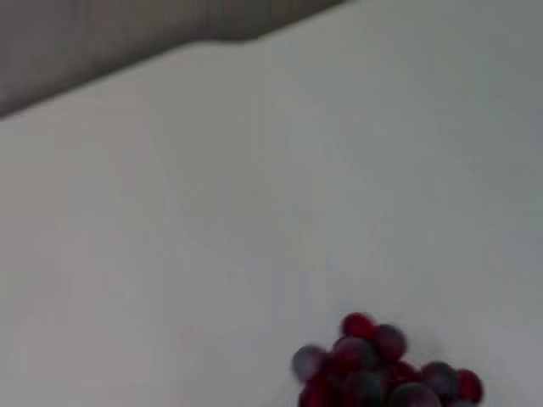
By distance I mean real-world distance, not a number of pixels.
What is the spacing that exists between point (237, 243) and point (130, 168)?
0.124 meters

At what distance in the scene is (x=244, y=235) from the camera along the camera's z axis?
1.344 ft

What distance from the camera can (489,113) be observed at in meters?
0.440

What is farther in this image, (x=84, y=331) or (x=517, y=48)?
(x=517, y=48)

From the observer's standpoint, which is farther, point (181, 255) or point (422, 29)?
point (422, 29)

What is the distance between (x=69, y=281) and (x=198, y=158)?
14.5 cm

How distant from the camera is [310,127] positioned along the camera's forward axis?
1.488ft

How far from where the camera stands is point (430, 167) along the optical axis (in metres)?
0.424

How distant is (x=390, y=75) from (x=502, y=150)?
0.117 meters

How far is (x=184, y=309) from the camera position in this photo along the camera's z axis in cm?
38.7

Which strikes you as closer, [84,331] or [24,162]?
[84,331]

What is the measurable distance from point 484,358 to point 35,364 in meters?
0.318

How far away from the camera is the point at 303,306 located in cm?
37.8

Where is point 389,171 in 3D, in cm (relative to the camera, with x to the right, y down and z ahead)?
(10.1, -2.8, 42.5)

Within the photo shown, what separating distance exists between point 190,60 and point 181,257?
206 millimetres

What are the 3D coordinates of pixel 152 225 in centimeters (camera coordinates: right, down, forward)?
(-9.3, 1.7, 42.3)

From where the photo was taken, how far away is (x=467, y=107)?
446 mm

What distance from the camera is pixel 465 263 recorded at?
1.259 feet

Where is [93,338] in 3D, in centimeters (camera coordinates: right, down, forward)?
(-12.7, 9.8, 38.5)

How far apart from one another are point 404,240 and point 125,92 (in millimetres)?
291

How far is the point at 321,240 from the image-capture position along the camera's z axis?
15.83 inches
